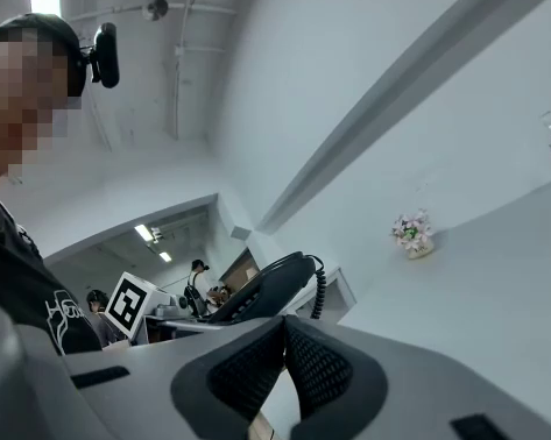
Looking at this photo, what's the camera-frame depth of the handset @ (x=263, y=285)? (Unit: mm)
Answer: 191
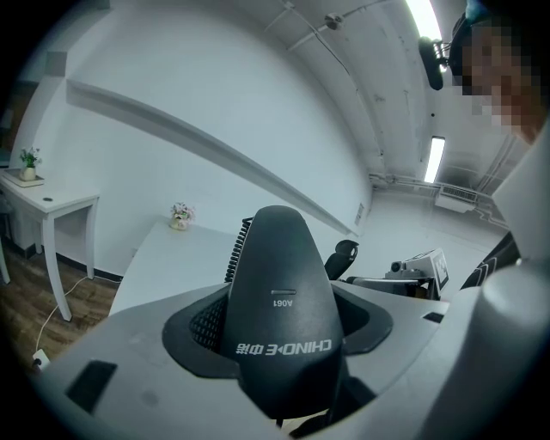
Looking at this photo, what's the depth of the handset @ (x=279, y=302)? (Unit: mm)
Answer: 79
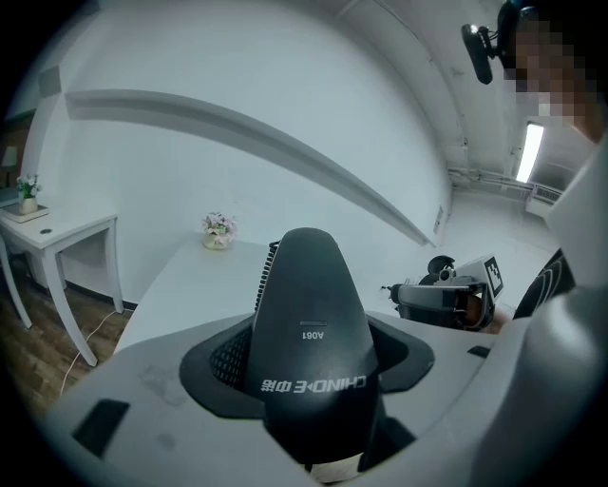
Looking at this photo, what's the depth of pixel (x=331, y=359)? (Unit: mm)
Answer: 66
